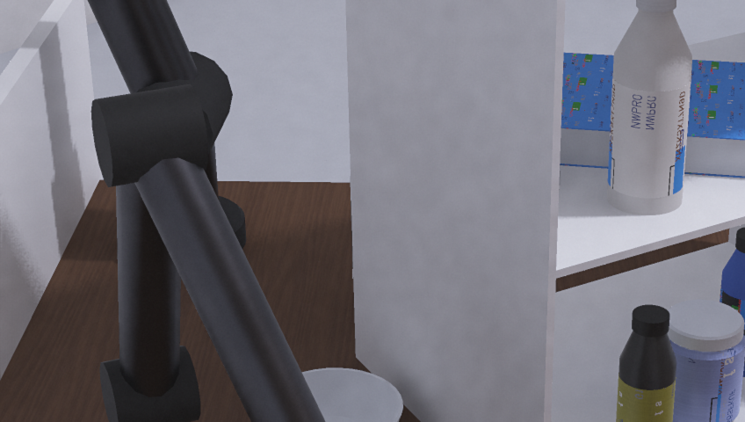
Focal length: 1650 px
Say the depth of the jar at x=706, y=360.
The camera is 1.39 m from the jar at x=706, y=360.

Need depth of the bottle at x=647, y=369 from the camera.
Roughly 1.33 m from the viewpoint.

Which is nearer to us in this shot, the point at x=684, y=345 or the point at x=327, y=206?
Looks like the point at x=684, y=345.

